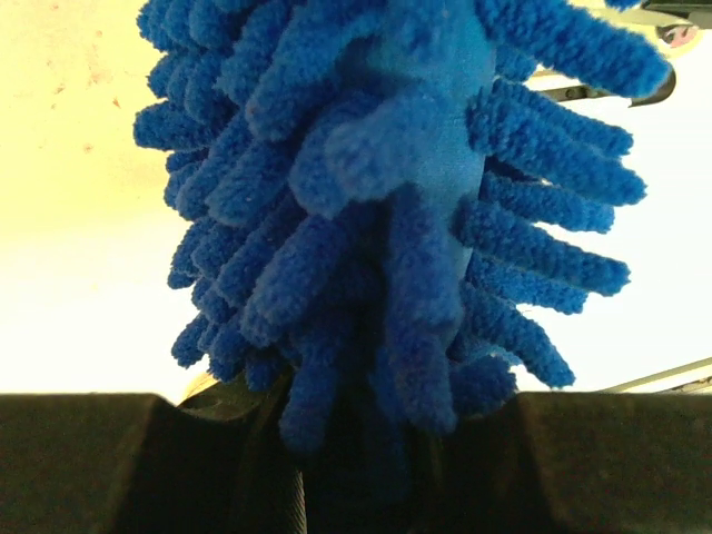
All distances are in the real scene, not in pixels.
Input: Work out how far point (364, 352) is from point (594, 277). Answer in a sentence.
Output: I get 0.04 m.
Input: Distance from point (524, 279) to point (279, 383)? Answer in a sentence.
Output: It comes to 0.05 m.
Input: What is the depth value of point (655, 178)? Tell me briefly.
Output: 0.30 m from the camera.
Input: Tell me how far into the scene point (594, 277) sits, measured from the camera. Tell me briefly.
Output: Looks like 0.07 m.
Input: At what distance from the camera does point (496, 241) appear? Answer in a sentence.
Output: I'd say 0.07 m.
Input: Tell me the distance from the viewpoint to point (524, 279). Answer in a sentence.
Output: Point (524, 279) sits about 0.08 m away.
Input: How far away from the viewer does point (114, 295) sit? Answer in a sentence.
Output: Its depth is about 0.30 m.
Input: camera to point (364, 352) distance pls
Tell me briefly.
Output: About 0.08 m from the camera.
